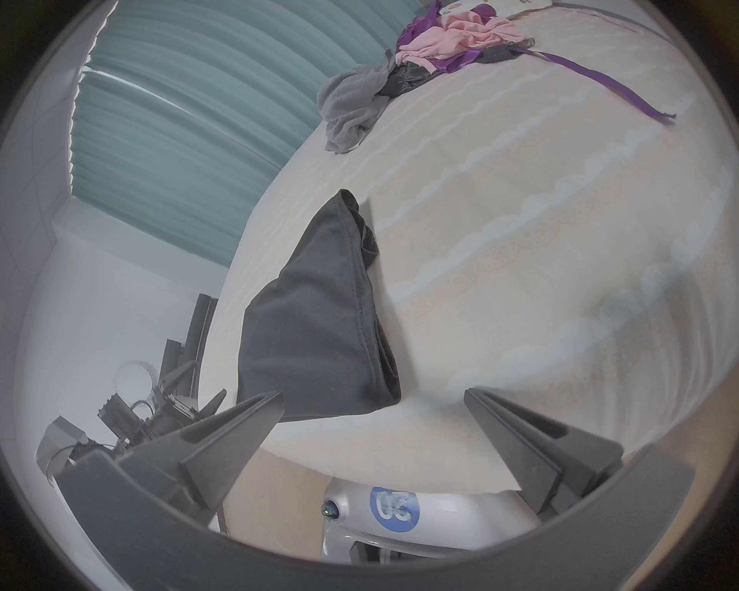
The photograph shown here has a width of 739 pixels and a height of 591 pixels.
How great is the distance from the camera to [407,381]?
0.389 feet

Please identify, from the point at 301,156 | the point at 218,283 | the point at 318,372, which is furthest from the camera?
the point at 218,283

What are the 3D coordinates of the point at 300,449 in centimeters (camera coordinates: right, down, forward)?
(-7.1, 15.9, 17.0)

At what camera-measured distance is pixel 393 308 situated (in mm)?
146

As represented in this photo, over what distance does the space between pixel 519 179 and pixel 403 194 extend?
10.6 centimetres

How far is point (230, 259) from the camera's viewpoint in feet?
7.30

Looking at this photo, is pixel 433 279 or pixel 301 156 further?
pixel 301 156

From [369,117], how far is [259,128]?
144.1 cm

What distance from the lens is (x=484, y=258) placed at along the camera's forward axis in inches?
4.35

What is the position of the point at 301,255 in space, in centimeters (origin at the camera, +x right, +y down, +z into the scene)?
(-8.2, -4.9, 23.6)

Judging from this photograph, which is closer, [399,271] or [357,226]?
[399,271]

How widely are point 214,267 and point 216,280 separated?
0.19 m

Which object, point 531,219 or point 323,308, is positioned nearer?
point 531,219

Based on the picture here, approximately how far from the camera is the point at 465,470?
0.08 meters

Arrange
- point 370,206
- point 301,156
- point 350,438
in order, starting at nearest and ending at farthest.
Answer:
point 350,438
point 370,206
point 301,156

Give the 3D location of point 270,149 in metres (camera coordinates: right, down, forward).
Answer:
(-0.779, -1.152, 1.256)

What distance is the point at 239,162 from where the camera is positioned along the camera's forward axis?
128.5 centimetres

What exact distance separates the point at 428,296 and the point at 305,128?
1699 millimetres

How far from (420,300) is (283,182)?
3.064ft

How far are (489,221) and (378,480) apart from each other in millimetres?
195

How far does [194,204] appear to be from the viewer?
1.48m

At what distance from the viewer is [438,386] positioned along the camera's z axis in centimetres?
10.5

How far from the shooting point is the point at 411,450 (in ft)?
0.33
